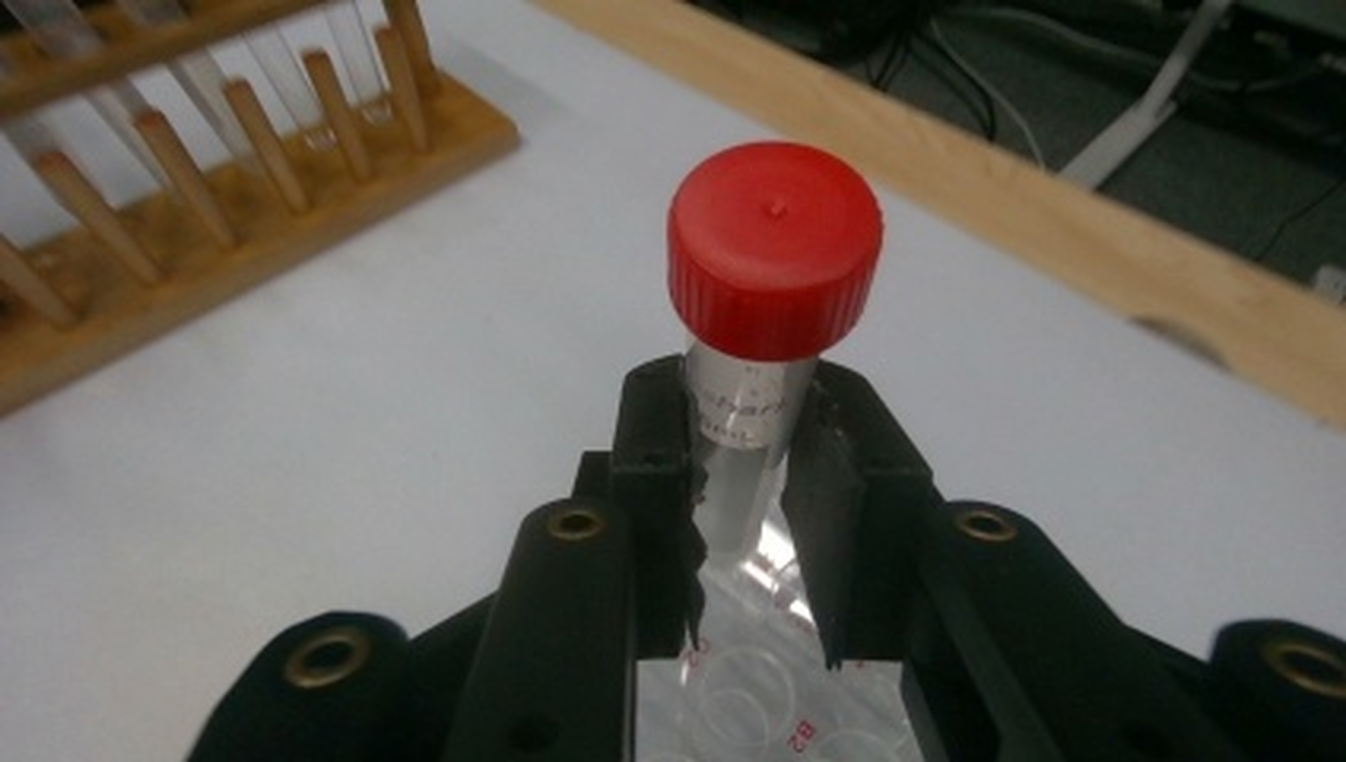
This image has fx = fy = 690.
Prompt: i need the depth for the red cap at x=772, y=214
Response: 5.7 cm.

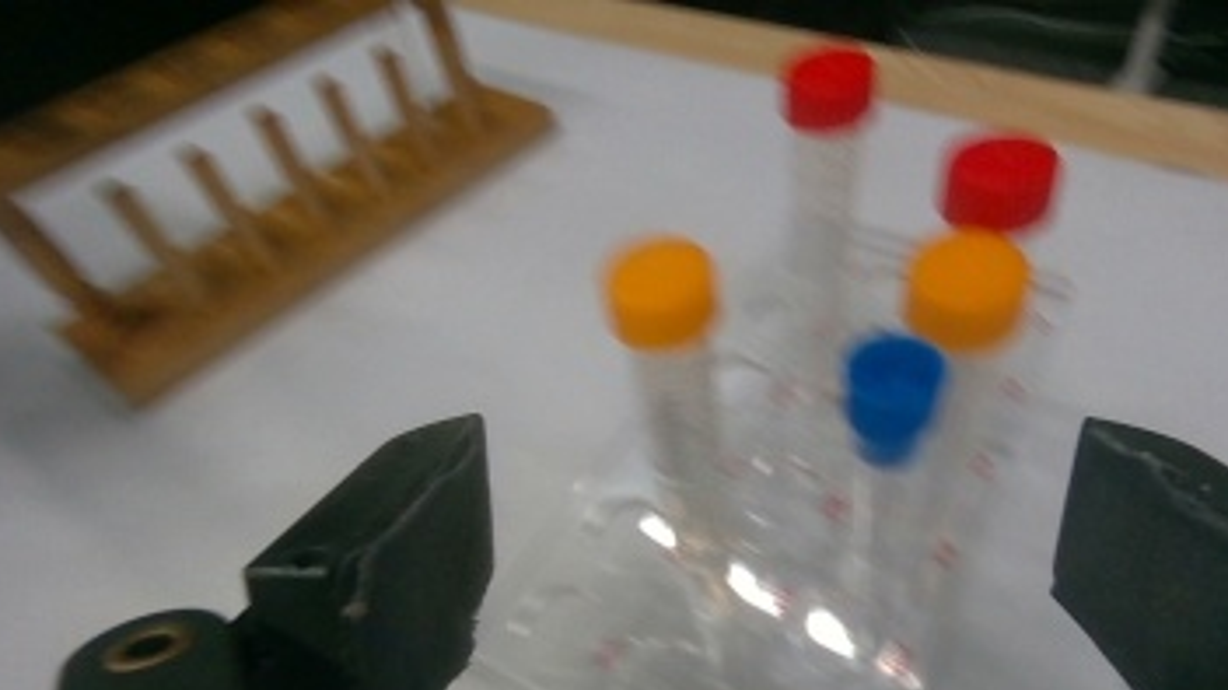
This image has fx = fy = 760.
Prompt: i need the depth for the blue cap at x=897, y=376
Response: 11.8 cm.

